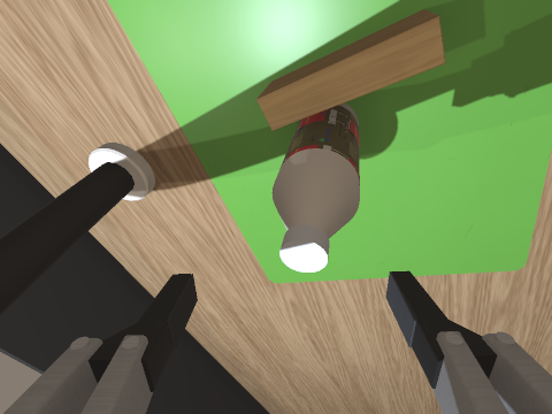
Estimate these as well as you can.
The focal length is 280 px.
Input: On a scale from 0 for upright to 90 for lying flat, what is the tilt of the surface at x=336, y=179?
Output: 28 degrees
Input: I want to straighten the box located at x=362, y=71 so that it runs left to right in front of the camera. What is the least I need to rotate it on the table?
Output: 27 degrees
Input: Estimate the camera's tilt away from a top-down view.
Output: 41 degrees
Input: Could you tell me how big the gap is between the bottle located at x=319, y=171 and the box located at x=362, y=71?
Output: 0.5 cm
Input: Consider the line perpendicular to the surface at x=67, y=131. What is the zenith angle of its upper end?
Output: 0 degrees
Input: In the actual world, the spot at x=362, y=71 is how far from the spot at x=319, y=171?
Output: 9.6 cm
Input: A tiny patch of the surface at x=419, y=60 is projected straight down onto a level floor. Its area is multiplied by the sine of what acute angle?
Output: 90 degrees
